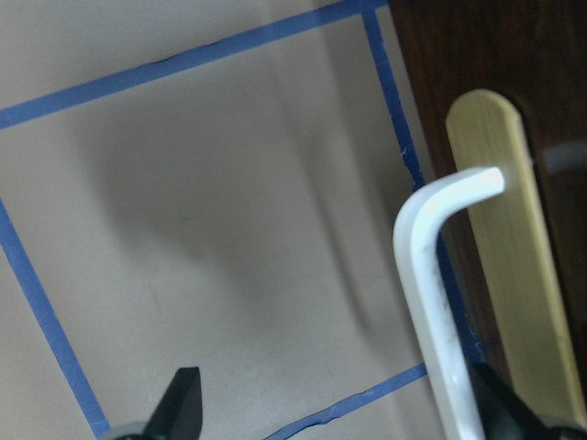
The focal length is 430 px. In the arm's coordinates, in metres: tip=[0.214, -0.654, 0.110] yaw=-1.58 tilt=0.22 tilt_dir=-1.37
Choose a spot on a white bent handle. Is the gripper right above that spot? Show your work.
White bent handle: pixel (435, 202)
Where the gripper would land: (279, 300)
Error right in the picture ≈ 0.034 m
Error up in the picture ≈ 0.064 m
Picture right, in the arm's axes = (cos(yaw), sin(yaw)) = (cos(-1.58), sin(-1.58)) = (-0.009, -1.000)
Picture up, in the arm's axes = (-sin(yaw), cos(yaw)) = (1.000, -0.009)
Move = error right × picture right + error up × picture up = 0.034 × (-0.009, -1.000) + 0.064 × (1.000, -0.009) = (0.064, -0.035) m
New position = tip + move = (0.214, -0.654) + (0.064, -0.035) = (0.278, -0.689) m
Distance to move = √(0.064² + (-0.035)²) = 0.073 m
Lined up (within 0.02 m)? 0.073 ≥ 0.02, so no
